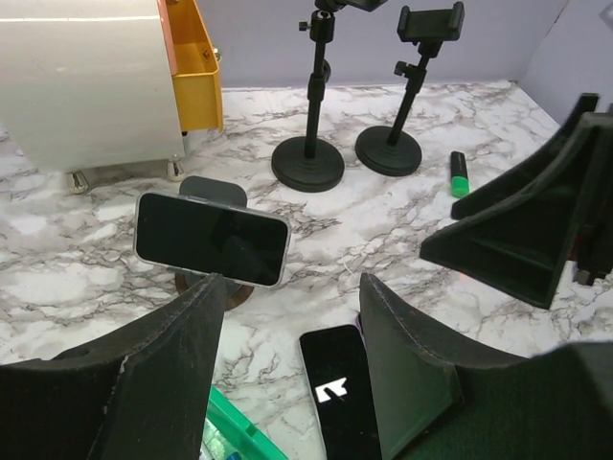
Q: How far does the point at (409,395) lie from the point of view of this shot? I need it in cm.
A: 7.6 centimeters.
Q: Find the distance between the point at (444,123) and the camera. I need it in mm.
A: 717 millimeters.
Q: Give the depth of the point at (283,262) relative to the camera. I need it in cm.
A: 36.9 centimeters.
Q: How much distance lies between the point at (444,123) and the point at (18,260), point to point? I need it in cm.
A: 70.3 centimeters.
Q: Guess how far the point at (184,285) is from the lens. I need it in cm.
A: 42.7 centimeters.
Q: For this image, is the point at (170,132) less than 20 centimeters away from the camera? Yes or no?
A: No.
